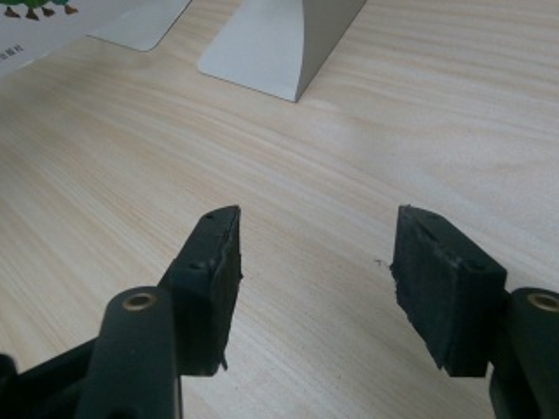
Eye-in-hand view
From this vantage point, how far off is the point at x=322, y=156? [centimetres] The point at x=322, y=156 lies at roughly 18.5 centimetres from the camera.
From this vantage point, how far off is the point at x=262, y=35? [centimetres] The point at x=262, y=35 lies at roughly 23.2 centimetres from the camera.
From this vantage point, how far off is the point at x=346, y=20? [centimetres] The point at x=346, y=20 lies at roughly 20.5 centimetres from the camera.
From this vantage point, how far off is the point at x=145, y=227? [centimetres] The point at x=145, y=227 lies at roughly 20.5 centimetres from the camera.
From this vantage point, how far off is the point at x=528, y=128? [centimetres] The point at x=528, y=128 lies at roughly 15.6 centimetres from the camera.
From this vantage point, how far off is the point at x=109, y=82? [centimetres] The point at x=109, y=82 lies at roughly 27.0 centimetres from the camera.
